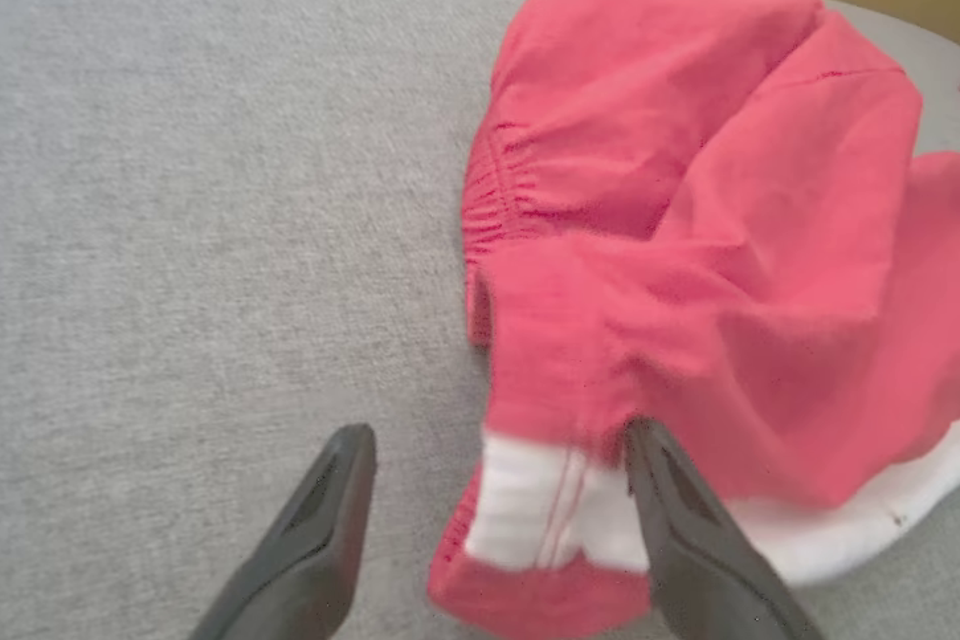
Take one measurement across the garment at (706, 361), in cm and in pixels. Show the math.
Real size ≈ 16.2 cm
Edge pixels: (473, 146), (897, 538)
Apparent size = √((897 − 473)² + (538 − 146)²) = 577 px
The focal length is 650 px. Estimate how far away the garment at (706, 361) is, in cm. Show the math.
Distance from the camera = focal length × real size / apparent size = 650 × 16.2 / 577 = 18.2 cm
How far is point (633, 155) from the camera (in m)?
0.17
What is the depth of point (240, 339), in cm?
14.9
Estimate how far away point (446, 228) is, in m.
0.19
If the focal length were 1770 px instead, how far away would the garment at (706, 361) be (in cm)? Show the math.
Distance from the camera = focal length × real size / apparent size = 1770 × 16.2 / 577 = 49.7 cm
